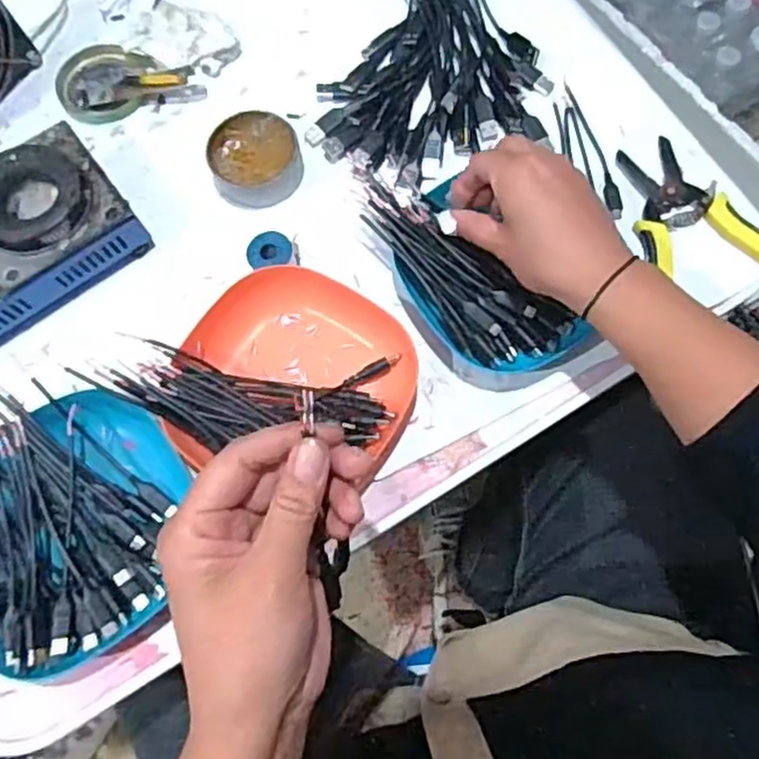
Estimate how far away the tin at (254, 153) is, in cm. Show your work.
Edges: (254, 110), (254, 208)
True size ≈ 7.0 cm
Size in pixels = 208 - 110 = 98 px
Focal length ≈ 690 px
Depth = focal length * true size / size in pixels = 690 * 7.0 / 98 = 49.3 cm
